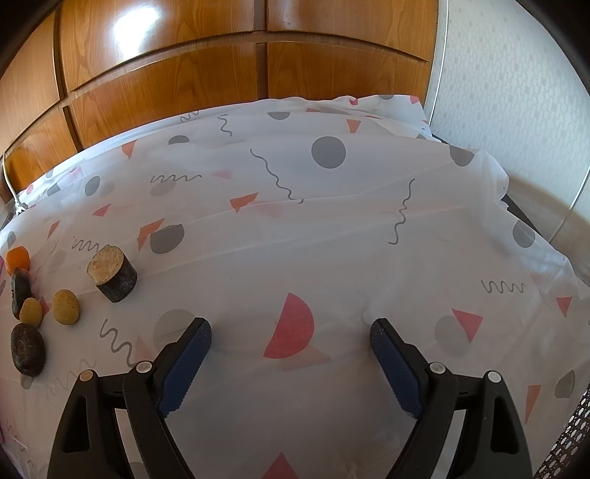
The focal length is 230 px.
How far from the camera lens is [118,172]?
22.1 cm

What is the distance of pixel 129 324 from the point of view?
4.38 inches

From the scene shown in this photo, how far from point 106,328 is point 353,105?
0.43m

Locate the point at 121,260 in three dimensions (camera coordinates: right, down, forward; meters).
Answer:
(-0.109, 0.002, 0.117)

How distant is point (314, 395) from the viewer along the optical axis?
0.09 metres

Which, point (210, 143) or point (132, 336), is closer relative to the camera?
point (132, 336)

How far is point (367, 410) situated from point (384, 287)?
0.243 ft

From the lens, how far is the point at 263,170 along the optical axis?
208 millimetres

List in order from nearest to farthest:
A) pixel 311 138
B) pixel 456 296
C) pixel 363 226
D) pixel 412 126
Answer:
pixel 456 296 → pixel 363 226 → pixel 311 138 → pixel 412 126

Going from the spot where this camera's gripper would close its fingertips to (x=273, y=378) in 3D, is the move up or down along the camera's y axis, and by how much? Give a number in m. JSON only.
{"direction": "down", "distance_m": 0.022}

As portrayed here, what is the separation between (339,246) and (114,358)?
0.16 meters

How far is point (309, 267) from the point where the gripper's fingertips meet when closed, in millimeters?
34

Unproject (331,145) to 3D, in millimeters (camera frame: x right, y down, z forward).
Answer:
(37, -101, 184)

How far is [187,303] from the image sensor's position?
0.12 meters

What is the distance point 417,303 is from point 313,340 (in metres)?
0.07

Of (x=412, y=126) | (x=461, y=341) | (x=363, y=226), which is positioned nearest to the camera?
(x=461, y=341)

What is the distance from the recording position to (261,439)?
77mm

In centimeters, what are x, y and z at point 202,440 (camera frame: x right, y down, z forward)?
(-4.0, 8.5, 7.4)

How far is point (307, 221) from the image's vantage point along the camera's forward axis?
16.7 centimetres

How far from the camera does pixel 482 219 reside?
168 mm

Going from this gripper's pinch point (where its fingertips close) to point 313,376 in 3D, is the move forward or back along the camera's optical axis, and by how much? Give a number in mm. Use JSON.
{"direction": "back", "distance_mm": 31}

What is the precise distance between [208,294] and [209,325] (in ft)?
0.08

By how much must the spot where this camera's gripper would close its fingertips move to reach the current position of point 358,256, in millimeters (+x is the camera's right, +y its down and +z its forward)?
(45, -37, 17)

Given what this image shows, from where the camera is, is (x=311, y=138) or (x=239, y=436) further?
(x=311, y=138)

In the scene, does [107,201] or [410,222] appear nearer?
[410,222]

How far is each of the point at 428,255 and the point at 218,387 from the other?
162mm

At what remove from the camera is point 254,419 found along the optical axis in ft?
0.27
